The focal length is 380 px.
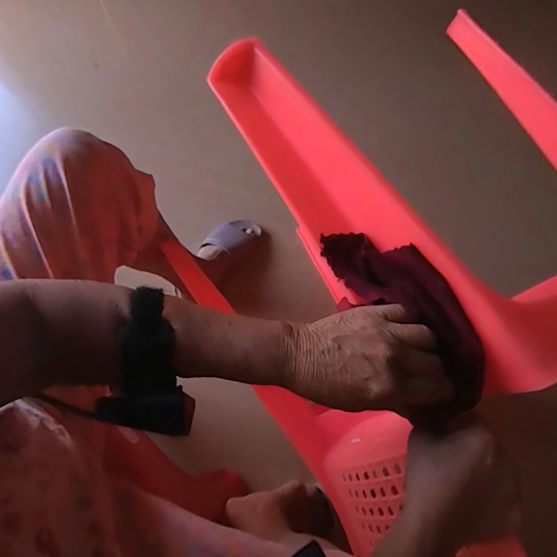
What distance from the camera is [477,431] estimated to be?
0.976ft

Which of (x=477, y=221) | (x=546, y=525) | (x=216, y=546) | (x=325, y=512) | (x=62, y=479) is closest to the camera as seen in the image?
(x=62, y=479)

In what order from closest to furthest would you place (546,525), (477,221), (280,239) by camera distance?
(546,525) < (280,239) < (477,221)

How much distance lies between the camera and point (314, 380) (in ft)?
0.943

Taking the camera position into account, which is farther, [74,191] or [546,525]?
[546,525]

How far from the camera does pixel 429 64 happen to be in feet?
3.369

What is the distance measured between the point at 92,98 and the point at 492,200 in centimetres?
116.8

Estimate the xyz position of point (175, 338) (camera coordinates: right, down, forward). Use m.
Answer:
(-0.077, 0.045, 0.286)

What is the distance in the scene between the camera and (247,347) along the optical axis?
29.0 centimetres

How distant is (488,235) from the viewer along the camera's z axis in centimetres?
103.7

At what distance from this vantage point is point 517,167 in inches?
37.98

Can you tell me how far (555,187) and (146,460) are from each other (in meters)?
1.062

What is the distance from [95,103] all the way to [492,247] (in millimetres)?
1196

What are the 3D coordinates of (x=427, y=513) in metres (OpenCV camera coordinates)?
(0.109, 0.172, 0.281)

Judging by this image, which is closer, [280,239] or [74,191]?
[74,191]

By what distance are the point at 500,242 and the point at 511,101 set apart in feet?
2.034

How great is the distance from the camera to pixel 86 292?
289mm

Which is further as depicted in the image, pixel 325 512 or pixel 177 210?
pixel 177 210

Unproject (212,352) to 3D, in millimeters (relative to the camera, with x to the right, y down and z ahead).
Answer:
(-49, 55, 287)

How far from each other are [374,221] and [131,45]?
45.83 inches

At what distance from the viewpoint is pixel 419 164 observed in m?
1.100

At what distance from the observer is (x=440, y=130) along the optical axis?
40.92 inches

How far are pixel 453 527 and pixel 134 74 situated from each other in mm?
1281
